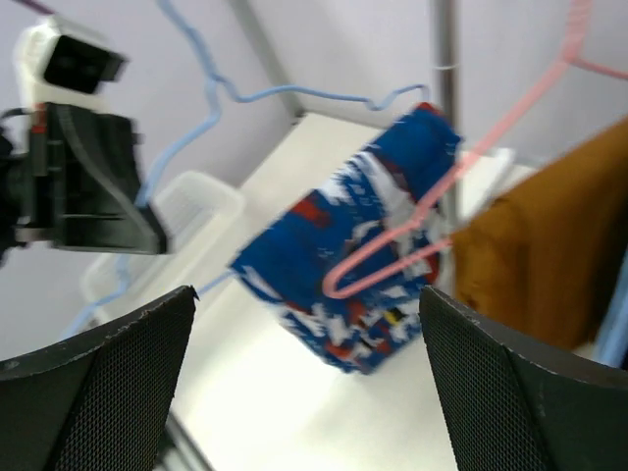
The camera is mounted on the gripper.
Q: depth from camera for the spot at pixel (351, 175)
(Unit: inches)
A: The depth is 13.9 in.
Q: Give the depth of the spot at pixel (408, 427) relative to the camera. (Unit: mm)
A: About 508 mm from the camera.
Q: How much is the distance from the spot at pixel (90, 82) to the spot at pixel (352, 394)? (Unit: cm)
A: Best guess: 49.4 cm.
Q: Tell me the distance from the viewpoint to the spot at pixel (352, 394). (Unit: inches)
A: I'd say 22.0 in.
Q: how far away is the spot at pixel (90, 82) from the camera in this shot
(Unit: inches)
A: 11.3 in or so.
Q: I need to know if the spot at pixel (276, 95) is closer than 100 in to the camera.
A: yes
